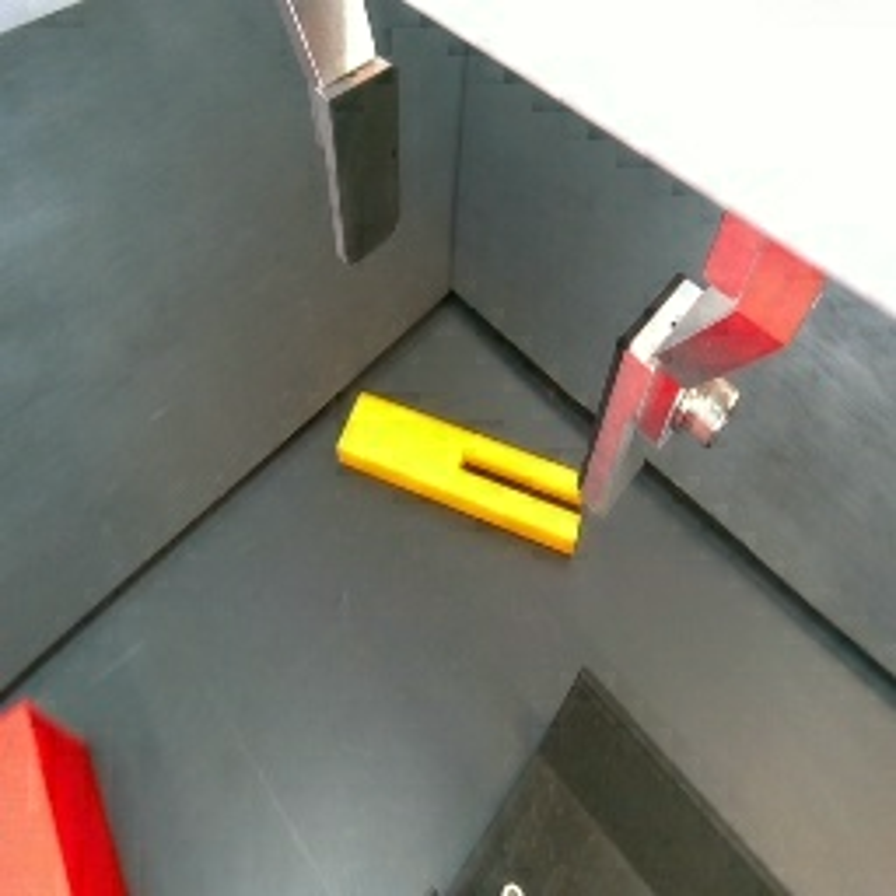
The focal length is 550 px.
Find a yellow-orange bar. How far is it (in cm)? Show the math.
Position in the image: (407, 449)
Edge pixels: (347, 422), (577, 515)
Span in pixels = √((577 − 347)² + (515 − 422)²) = 248 px
True span ≈ 14.9 cm
Depth = focal length × true span / span in pixels = 550 × 14.9 / 248 = 33.0 cm
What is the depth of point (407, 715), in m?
0.280
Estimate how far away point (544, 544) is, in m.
0.324
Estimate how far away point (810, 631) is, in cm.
29.7
